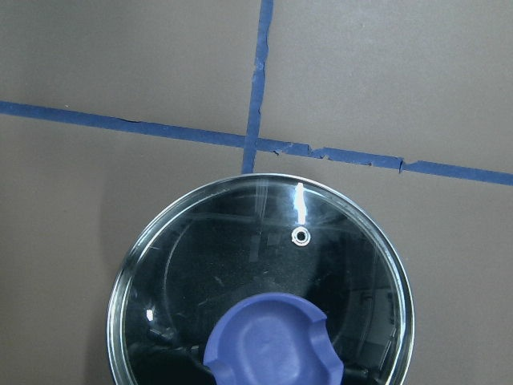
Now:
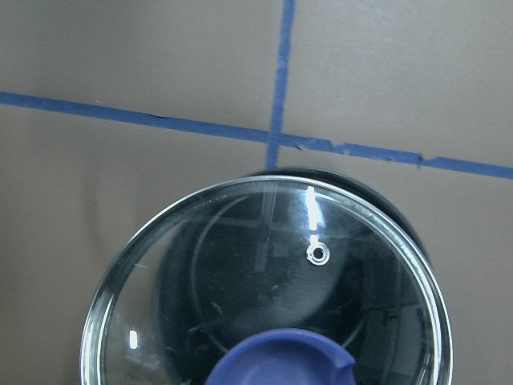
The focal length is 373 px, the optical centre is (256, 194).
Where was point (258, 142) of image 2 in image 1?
[234, 147]
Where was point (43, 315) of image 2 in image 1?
[12, 327]
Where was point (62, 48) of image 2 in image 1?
[29, 49]
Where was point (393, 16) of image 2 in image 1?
[375, 16]
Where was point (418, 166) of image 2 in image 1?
[400, 170]
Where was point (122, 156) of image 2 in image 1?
[93, 161]
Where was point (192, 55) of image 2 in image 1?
[166, 57]
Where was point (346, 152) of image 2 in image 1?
[325, 157]
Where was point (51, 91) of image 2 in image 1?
[18, 95]
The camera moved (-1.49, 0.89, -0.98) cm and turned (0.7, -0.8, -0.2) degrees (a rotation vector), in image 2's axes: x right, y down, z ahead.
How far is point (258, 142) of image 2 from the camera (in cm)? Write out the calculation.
In image 1: (234, 147)
Lens distortion: small
With the camera's turn undone = (234, 147) rotated by (-0.7, 0.8, 0.2) degrees = (239, 152)
Disparity in x = 239 - 258 = -19 px
Pixels from centre = 239 - 256 = -17 px
Depth = (focal length * move right - pixels from centre * move ahead) / disparity = (373 * (-1.49) - (-17) * (-0.98)) / (-19) = (-555.77 - 16.66) / (-19) = -572.43 / (-19) = 30.1 cm
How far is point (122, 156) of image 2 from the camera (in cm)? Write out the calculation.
In image 1: (93, 161)
Lens distortion: small
With the camera's turn undone = (93, 161) rotated by (-0.7, 0.8, 0.2) degrees = (99, 165)
Disparity in x = 99 - 122 = -23 px
Pixels from centre = 99 - 256 = -157 px
Depth = (focal length * move right - pixels from centre * move ahead) / disparity = (373 * (-1.49) - (-157) * (-0.98)) / (-23) = (-555.77 - 153.86) / (-23) = -709.63 / (-23) = 30.9 cm
